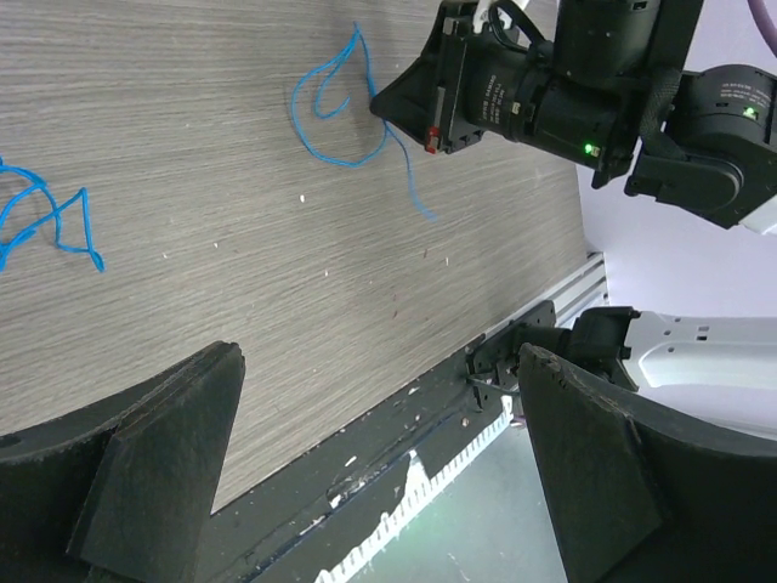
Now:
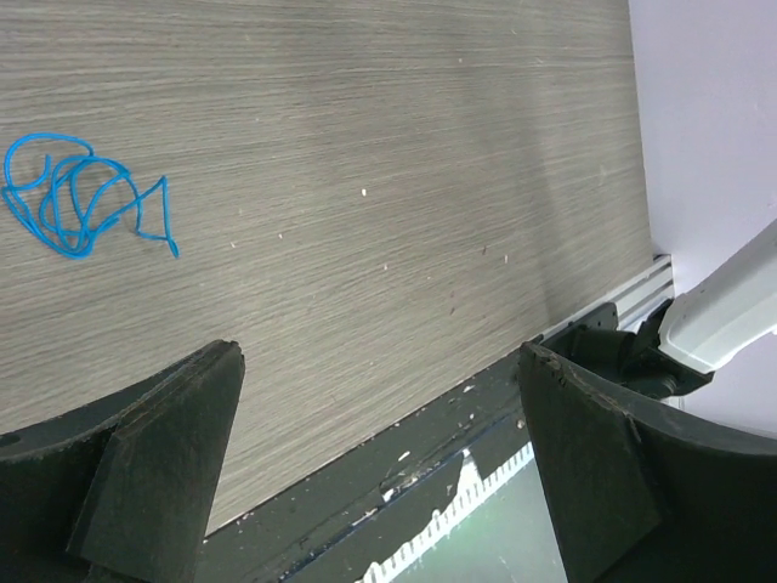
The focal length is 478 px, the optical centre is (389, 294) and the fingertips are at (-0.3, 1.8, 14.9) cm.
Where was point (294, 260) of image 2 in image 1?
[231, 269]
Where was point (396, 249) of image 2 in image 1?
[336, 255]
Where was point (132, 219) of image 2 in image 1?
[51, 231]
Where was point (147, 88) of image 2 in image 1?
[64, 91]
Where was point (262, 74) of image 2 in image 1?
[192, 78]
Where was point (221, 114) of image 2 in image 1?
[148, 120]
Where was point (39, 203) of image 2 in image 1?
out of view
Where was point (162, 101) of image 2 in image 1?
[81, 106]
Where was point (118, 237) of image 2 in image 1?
[35, 250]
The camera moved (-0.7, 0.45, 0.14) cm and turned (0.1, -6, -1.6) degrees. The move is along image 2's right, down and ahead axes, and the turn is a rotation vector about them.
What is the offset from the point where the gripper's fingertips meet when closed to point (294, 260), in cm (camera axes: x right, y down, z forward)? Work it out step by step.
In image 1: (231, 269)
Lens distortion: small
Without the rotation = (231, 269) rotated by (-0.1, 6, 1.6) degrees = (286, 267)
Disparity in x = 286 − 294 = -8 px, too small to triangulate
Depth ≈ 33.5 cm
Right of the camera = (x − centre x) × depth ÷ focal length = (294 − 389) × 33.5 ÷ 478 = -6.7 cm
Down from the camera = (y − centre y) × depth ÷ focal length = (260 − 294) × 33.5 ÷ 478 = -2.4 cm
From the fingertips = (right, down, depth) − fingertips = (-6.7, -2.4, 33.5) − (-0.3, 1.8, 14.9) = (-6.4, -4.2, 18.6) cm
Would the fingertips close on that exact spot? no
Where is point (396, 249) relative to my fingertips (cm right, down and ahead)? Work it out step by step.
In image 1: (336, 255)
Lens distortion: small
Without the rotation = (336, 255) rotated by (-0.1, 6, 1.6) degrees = (387, 255)
Disparity in x = 387 − 396 = -9 px, too small to triangulate
Depth ≈ 39.3 cm
Right of the camera = (x − centre x) × depth ÷ focal length = (396 − 389) × 39.3 ÷ 478 = 0.6 cm
Down from the camera = (y − centre y) × depth ÷ focal length = (249 − 294) × 39.3 ÷ 478 = -3.7 cm
From the fingertips = (right, down, depth) − fingertips = (0.6, -3.7, 39.3) − (-0.3, 1.8, 14.9) = (0.9, -5.5, 24.4) cm
Would the fingertips close on that exact spot? no
